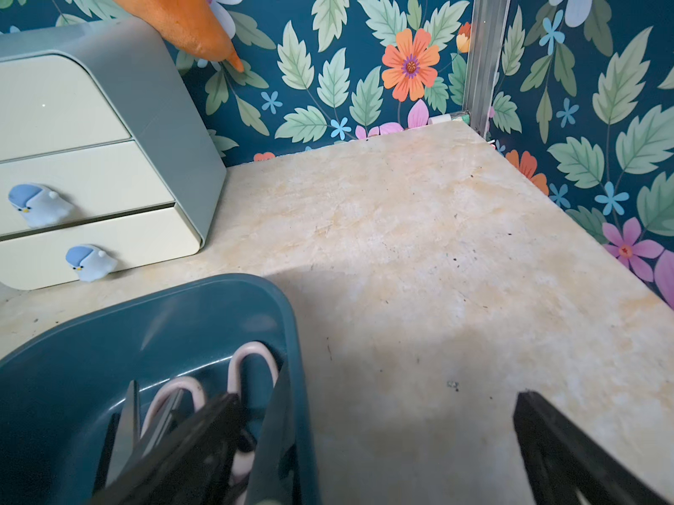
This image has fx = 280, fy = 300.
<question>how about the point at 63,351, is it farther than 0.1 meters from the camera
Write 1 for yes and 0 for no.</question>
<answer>1</answer>
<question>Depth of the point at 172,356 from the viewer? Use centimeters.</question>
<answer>20.8 centimeters</answer>
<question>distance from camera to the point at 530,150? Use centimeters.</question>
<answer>34.9 centimeters</answer>
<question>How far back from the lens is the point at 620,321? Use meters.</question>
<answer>0.176 meters</answer>
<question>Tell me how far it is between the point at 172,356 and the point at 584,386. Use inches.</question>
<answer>10.4 inches</answer>
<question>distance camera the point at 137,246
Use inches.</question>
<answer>11.1 inches</answer>
